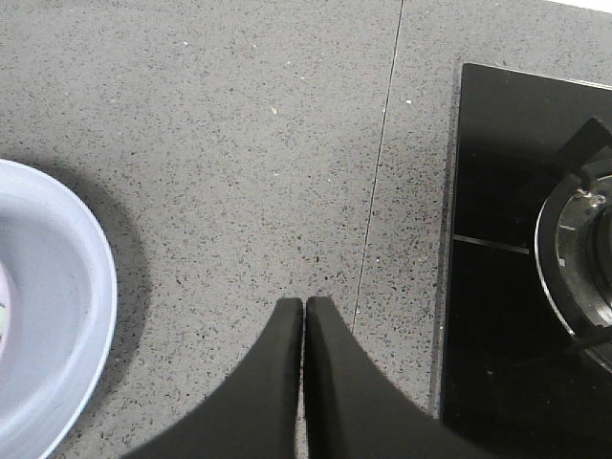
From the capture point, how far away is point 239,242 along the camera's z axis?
13.35 inches

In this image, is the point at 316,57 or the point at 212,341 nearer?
the point at 212,341

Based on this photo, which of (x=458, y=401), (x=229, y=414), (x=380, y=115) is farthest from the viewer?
(x=380, y=115)

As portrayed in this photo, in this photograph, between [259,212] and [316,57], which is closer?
[259,212]

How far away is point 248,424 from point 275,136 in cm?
33.1

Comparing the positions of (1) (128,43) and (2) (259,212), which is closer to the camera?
(2) (259,212)

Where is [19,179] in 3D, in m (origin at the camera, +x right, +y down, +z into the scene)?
(-0.194, -0.024, 0.320)

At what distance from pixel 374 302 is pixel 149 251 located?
0.527 feet

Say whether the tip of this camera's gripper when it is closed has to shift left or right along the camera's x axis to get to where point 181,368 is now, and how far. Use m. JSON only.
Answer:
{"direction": "left", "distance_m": 0.080}

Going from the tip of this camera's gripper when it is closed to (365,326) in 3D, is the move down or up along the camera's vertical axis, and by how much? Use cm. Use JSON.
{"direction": "down", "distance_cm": 4.5}

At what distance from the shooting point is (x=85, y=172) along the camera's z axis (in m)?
0.356

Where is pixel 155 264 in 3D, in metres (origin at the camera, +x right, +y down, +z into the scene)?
(-0.106, 0.034, 0.328)

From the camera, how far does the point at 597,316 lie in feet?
1.043

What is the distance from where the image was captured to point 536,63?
1.436 ft

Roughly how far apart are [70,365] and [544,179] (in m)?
0.361

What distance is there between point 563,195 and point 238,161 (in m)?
0.248

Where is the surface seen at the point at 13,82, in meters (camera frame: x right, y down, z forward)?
(-0.241, -0.108, 0.388)

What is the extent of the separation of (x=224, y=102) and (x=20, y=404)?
0.255 meters

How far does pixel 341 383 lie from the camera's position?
78mm

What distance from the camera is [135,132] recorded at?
0.374 metres

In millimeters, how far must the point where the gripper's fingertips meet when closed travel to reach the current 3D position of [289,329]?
24

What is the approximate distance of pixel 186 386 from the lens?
11.56 inches

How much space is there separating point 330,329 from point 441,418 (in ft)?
0.762

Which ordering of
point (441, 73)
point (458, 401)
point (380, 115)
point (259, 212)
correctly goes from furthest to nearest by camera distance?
point (441, 73), point (380, 115), point (259, 212), point (458, 401)

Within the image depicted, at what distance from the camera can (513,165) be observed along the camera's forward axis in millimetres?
381

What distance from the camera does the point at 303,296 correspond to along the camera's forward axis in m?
0.325

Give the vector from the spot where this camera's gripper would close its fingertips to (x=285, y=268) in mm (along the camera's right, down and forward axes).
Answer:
(-16, 7, 212)
